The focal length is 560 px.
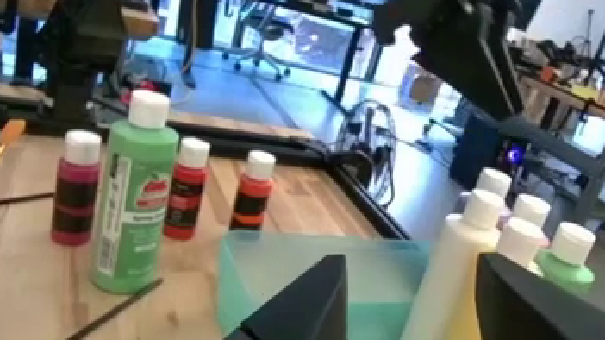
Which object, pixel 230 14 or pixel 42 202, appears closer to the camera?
pixel 42 202

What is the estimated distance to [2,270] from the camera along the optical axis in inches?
18.45

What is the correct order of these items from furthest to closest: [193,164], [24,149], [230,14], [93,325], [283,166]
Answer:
1. [230,14]
2. [283,166]
3. [24,149]
4. [193,164]
5. [93,325]

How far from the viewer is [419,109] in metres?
5.198

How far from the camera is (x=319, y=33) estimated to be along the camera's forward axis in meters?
4.973

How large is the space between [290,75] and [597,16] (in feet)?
9.160

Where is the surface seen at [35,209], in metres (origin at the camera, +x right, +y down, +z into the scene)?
(-0.251, 0.038, 0.564)

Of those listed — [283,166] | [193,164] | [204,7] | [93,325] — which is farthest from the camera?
[204,7]

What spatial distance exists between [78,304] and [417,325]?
0.265m

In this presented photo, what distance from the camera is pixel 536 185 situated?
3.577 m

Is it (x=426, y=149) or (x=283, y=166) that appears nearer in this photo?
(x=283, y=166)

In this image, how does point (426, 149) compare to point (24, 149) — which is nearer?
point (24, 149)

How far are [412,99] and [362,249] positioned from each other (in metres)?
4.850

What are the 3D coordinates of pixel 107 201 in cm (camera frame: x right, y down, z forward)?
(-14.6, 2.4, 44.7)

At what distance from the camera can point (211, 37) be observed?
4.604 meters

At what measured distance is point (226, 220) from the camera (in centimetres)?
63.9

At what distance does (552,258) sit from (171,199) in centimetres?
35.3

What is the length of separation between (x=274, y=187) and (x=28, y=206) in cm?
29.9

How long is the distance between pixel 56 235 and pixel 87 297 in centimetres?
8.6

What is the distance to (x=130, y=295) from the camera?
0.473 m

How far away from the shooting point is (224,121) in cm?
91.8

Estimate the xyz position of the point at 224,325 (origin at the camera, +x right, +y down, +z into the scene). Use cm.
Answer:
(-6.1, 12.5, 45.8)

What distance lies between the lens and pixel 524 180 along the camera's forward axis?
3594 mm
